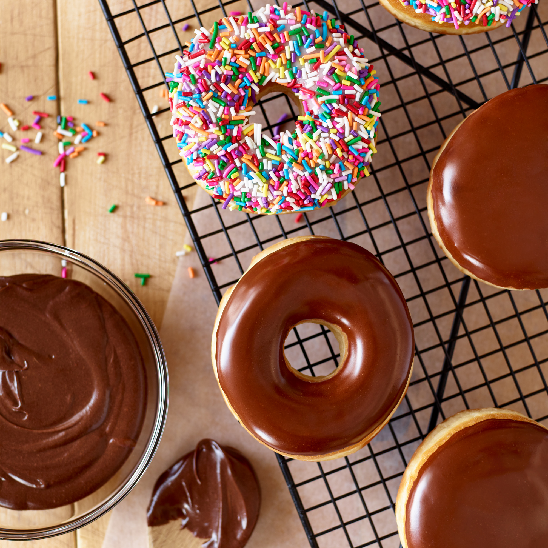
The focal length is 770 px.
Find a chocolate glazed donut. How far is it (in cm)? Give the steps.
Position in the image: (334, 307)
Opposite edges: (307, 459), (318, 236)
Span in the image = sqrt((318 - 307)^2 + (459 - 236)^2) = 223 px
Real span ≈ 9.0 cm
Depth = focal length * real span / span in the image = 770 * 9.0 / 223 = 31.1 cm
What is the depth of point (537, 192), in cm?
31.8
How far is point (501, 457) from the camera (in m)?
0.32
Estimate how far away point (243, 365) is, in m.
0.31
